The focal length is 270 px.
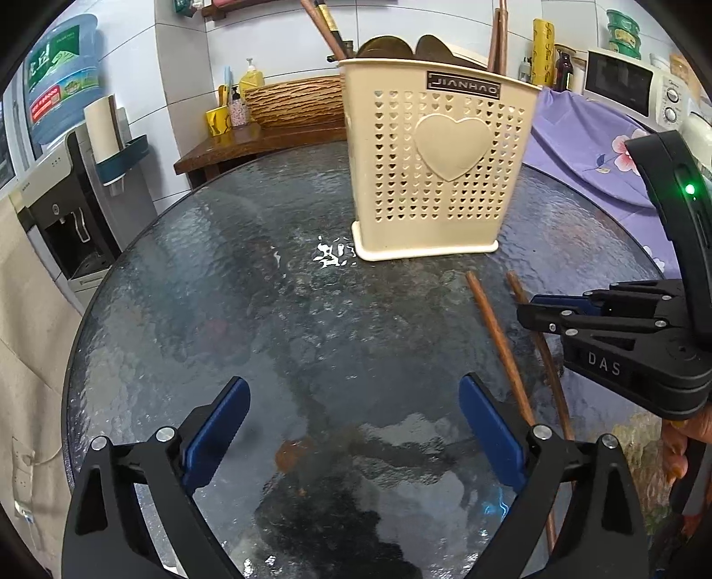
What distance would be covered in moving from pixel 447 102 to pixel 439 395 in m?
0.179

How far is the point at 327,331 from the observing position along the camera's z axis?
0.181m

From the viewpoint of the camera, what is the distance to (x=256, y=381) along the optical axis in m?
0.157

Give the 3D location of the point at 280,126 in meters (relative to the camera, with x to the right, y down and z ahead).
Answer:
(-0.212, -0.489, 0.640)

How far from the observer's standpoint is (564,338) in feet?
0.345

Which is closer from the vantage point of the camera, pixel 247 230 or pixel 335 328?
pixel 335 328

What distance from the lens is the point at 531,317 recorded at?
156 millimetres

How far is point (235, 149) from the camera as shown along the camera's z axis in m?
0.596

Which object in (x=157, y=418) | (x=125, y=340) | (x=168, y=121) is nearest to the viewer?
(x=157, y=418)

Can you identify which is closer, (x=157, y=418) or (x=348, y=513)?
(x=348, y=513)

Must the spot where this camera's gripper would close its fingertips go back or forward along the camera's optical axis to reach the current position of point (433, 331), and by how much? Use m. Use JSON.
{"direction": "forward", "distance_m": 0.047}

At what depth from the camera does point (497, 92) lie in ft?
0.398

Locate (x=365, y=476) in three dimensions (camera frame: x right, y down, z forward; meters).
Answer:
(0.005, 0.090, 0.117)

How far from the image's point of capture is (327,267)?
0.738 feet

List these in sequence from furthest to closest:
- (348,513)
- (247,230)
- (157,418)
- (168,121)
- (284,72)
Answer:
(284,72) → (168,121) → (247,230) → (157,418) → (348,513)

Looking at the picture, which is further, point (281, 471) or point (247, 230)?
point (247, 230)

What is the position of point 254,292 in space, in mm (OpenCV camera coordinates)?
(-81, -6, 210)

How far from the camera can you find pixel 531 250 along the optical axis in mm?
233

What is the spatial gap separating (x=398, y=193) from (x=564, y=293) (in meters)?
0.172

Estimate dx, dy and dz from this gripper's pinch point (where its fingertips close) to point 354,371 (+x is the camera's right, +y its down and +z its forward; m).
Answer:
(0.000, 0.008, 0.030)

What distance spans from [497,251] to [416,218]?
0.095m

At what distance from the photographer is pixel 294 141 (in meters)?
0.609

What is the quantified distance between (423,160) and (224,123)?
95.8 centimetres

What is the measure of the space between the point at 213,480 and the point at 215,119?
104.5 cm

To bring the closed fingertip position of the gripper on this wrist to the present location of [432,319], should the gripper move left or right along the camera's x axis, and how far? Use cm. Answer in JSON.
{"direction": "right", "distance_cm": 5.3}

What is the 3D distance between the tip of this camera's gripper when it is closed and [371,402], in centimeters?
2.9

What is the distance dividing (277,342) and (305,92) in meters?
0.667
